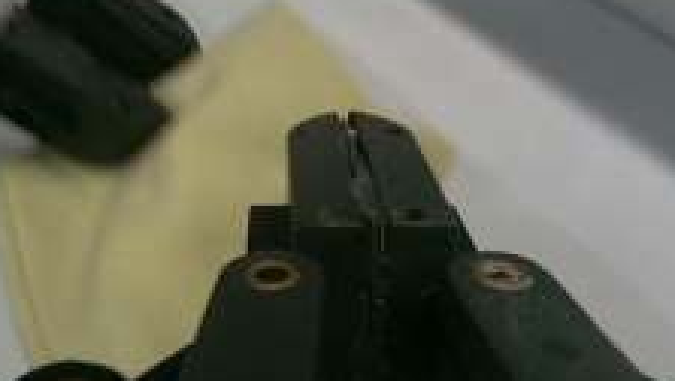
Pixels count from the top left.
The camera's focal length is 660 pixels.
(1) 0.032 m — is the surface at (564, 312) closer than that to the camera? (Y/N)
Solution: N
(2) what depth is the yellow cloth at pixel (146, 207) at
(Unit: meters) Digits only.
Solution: 0.135
